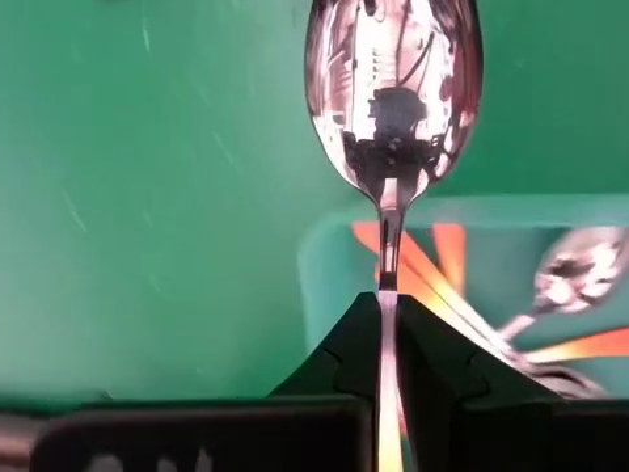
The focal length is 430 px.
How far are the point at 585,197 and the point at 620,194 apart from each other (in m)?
0.02

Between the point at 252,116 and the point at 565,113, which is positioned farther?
the point at 252,116

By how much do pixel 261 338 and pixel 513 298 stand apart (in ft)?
0.50

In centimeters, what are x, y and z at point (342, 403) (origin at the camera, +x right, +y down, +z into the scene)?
(0.2, 1.4, 3.5)

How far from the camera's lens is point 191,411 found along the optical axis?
0.117 ft

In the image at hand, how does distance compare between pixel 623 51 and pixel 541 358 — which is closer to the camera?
pixel 623 51

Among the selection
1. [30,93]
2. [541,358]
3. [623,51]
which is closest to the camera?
[623,51]

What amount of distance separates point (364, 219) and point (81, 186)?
0.18m

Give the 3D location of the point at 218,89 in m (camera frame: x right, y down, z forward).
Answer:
(-0.050, -0.077, 0.229)

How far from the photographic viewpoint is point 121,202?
0.27 m

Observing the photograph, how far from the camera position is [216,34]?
222 mm

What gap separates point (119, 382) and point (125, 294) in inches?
2.99

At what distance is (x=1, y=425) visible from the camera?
0.30 m

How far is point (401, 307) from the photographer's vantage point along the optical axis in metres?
0.09

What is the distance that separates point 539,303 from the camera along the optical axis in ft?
0.70

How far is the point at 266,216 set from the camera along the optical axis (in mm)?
244

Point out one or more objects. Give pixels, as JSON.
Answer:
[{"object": "spoon", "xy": [392, 85]}]

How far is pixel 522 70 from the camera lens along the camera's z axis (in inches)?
7.65
